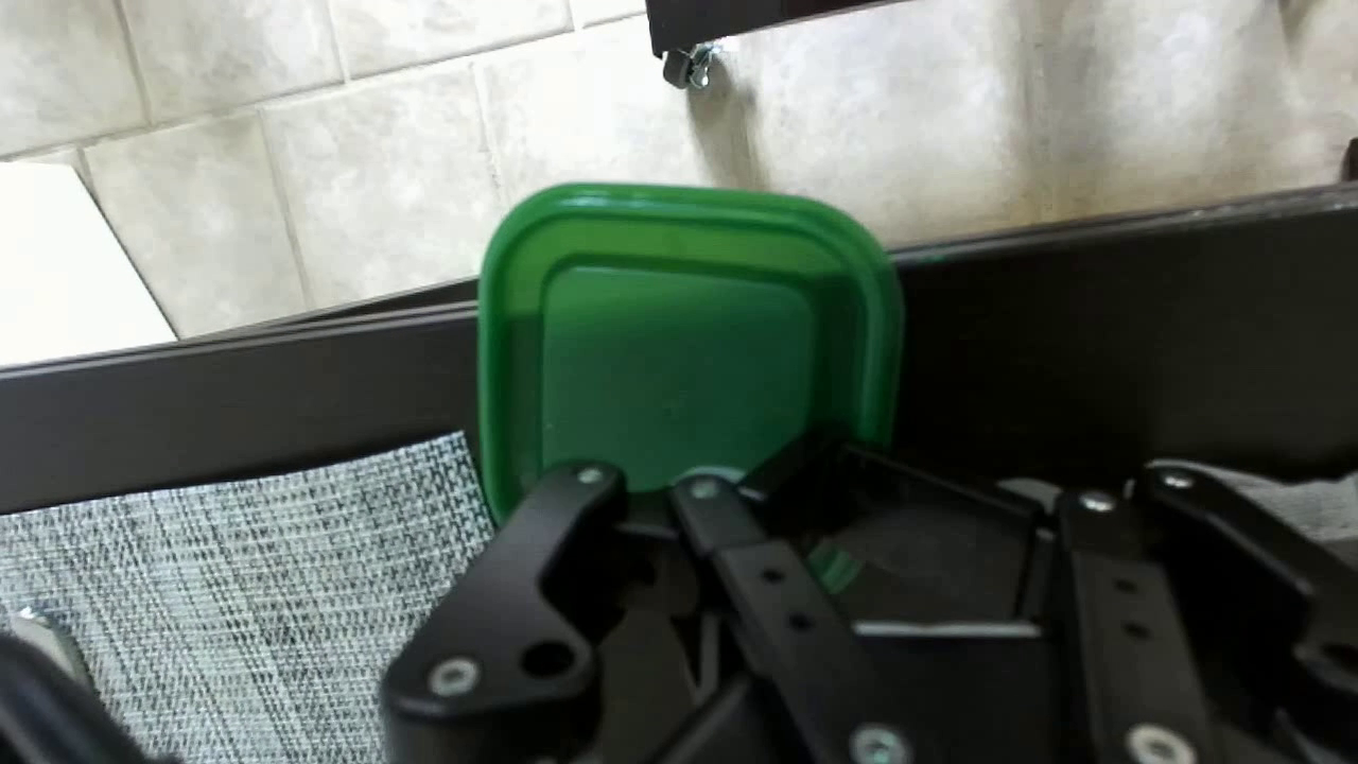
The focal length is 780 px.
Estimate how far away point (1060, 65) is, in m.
0.766
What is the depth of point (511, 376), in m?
0.165
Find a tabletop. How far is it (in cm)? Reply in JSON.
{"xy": [1125, 329], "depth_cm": 14.2}
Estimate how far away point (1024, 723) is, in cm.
8.3
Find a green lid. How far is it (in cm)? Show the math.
Position in the image: (679, 361)
Opposite edges: (479, 365), (899, 280)
Apparent size = √((899 − 479)² + (365 − 280)²) = 429 px
Real size ≈ 8.5 cm
Depth = focal length × real size / apparent size = 780 × 8.5 / 429 = 15.5 cm
